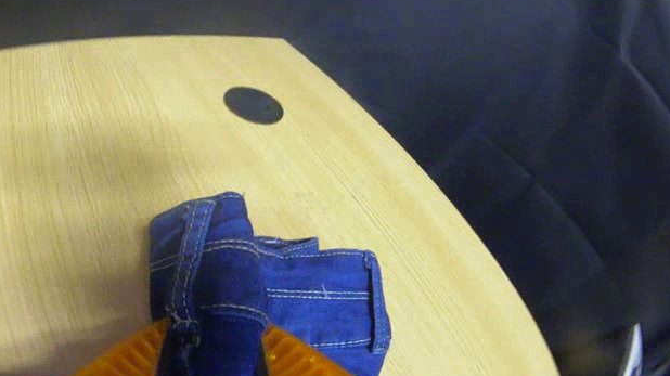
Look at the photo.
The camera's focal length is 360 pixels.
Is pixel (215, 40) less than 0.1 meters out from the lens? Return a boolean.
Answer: false
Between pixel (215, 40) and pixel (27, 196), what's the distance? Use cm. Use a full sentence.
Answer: The direct distance between pixel (215, 40) and pixel (27, 196) works out to 26.1 centimeters.
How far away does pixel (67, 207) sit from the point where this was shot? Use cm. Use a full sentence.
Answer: From the lens, pixel (67, 207) is about 13.8 centimeters away.
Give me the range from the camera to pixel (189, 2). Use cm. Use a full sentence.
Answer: The distance from the camera to pixel (189, 2) is 24.9 centimeters.
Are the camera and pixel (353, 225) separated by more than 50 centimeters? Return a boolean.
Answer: false
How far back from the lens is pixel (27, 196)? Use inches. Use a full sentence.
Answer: Pixel (27, 196) has a depth from the camera of 5.0 inches.
